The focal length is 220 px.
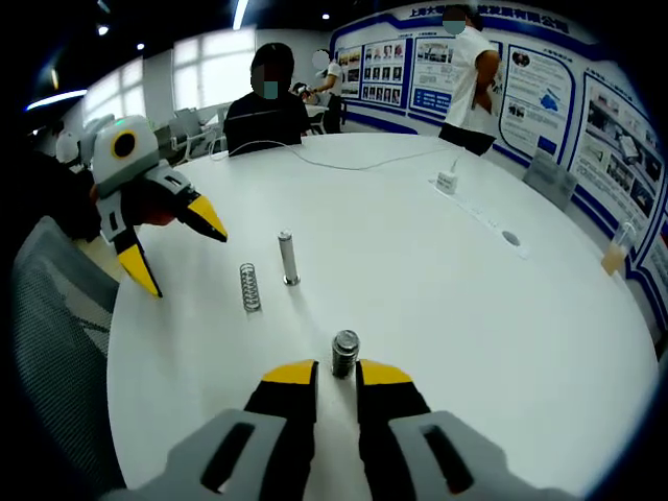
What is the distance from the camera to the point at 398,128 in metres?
2.59

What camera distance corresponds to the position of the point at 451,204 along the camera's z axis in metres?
0.36

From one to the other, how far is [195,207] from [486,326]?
0.958ft

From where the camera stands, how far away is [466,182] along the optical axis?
462mm

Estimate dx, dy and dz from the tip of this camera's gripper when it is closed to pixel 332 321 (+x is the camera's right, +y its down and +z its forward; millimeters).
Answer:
(-9, -7, 57)

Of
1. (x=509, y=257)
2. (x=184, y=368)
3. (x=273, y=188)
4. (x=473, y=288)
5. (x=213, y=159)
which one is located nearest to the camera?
(x=184, y=368)

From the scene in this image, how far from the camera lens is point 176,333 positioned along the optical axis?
157 millimetres

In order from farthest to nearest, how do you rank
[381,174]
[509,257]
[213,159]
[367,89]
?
[367,89] > [213,159] > [381,174] > [509,257]

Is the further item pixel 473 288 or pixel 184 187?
pixel 473 288

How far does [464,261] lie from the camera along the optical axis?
0.807 feet

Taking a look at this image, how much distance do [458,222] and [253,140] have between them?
0.57 meters

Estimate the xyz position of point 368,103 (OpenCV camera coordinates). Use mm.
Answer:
(500, -2472, 2883)

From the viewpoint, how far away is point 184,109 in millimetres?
1545

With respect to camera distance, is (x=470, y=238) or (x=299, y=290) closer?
(x=299, y=290)

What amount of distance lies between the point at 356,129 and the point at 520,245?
392.0 cm

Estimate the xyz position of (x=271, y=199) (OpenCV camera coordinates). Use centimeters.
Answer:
(-10.6, -9.4, 33.6)

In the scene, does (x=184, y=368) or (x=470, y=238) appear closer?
(x=184, y=368)

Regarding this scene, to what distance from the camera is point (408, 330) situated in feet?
0.58

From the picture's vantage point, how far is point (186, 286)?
19.9 centimetres

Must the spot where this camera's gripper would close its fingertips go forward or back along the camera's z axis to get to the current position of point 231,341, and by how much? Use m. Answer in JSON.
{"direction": "forward", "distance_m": 0.035}

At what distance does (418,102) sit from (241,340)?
2.93 meters

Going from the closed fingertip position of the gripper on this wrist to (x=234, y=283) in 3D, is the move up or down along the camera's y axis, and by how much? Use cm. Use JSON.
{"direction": "up", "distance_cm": 3.5}

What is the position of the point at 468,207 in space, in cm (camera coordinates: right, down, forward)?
(24.9, -9.7, 36.0)

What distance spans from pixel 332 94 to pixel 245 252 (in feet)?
7.82

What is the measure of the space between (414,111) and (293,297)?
2.90m

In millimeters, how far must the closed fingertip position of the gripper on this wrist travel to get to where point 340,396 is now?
39

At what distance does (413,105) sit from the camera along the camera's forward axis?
215.3cm
